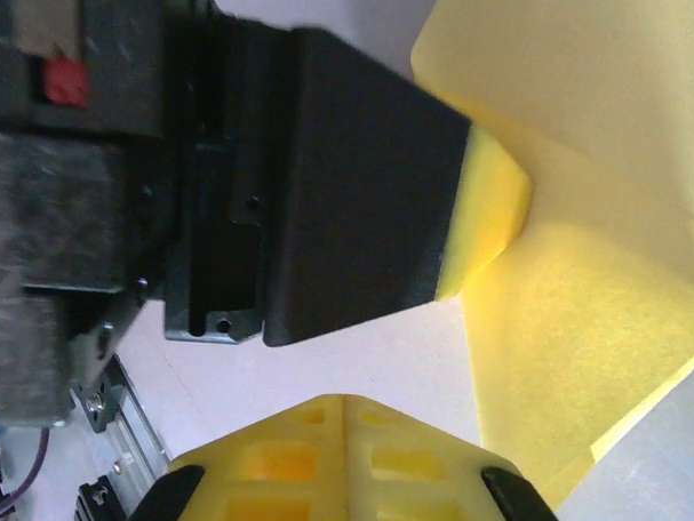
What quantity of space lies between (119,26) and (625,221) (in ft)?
0.34

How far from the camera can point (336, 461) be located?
6.5 cm

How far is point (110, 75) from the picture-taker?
0.05m

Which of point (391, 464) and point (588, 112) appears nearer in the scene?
point (391, 464)

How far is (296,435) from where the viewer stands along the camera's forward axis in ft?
0.24

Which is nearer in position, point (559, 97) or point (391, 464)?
point (391, 464)

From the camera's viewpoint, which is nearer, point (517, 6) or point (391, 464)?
point (391, 464)

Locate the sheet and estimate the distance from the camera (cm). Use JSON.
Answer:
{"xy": [591, 210], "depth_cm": 10.7}

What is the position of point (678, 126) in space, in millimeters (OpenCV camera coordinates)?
(69, -28, 94)

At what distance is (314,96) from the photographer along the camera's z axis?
7.1 cm

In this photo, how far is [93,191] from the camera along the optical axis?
5.3cm

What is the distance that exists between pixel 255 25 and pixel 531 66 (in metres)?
0.07

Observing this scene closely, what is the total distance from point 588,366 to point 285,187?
0.286 ft

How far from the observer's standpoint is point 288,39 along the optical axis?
0.07 m

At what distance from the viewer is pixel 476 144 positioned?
84 millimetres

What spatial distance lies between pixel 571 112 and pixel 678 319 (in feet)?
0.17

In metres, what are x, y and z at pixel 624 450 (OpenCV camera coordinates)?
(0.067, 0.046, 0.109)

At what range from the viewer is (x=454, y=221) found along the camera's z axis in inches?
3.46
